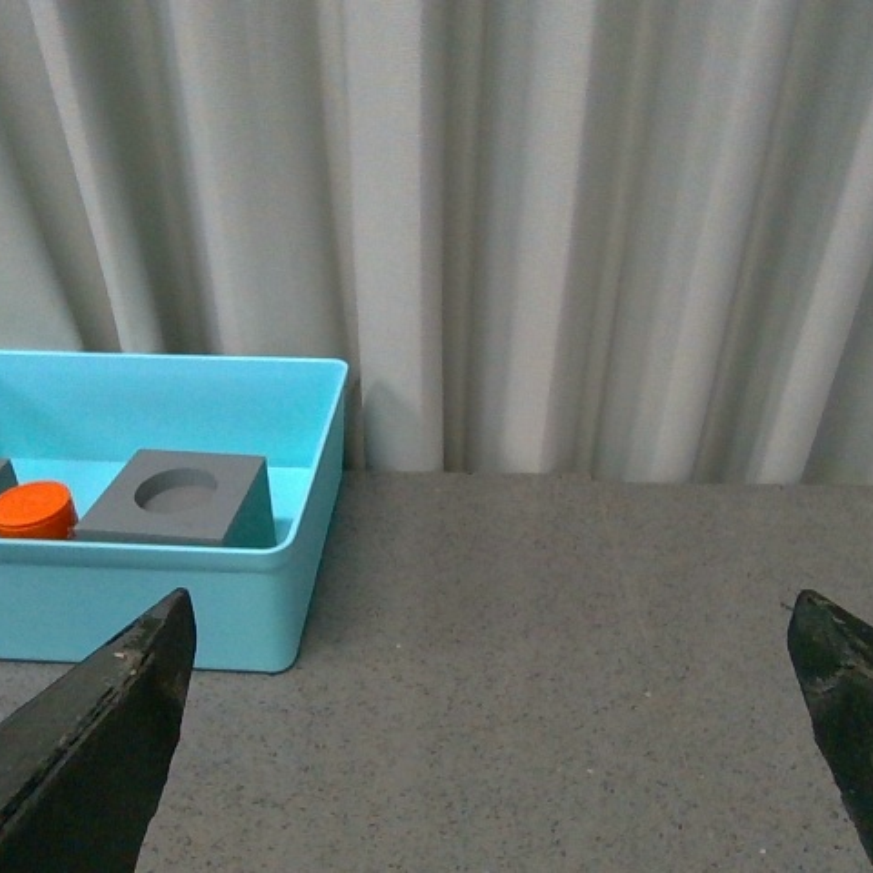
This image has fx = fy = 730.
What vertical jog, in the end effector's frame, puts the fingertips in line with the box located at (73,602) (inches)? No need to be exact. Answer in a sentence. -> For the arm to point straight at the box located at (73,602), its up/down shift in gripper coordinates is 8 inches down.
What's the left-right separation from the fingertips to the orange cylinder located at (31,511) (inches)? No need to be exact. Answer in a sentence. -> Laterally, the orange cylinder located at (31,511) lies away from the gripper tips by 9 inches to the left.
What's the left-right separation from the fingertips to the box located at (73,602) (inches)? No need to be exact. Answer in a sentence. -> Laterally, the box located at (73,602) lies away from the gripper tips by 8 inches to the left.
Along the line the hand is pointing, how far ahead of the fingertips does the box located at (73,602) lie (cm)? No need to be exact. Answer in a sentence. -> The gripper's remaining advance to be level with the box located at (73,602) is 23 centimetres.
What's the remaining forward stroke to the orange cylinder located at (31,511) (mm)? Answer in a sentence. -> Looking down the gripper's axis, the fingertips are behind the orange cylinder located at (31,511) by 273 millimetres.
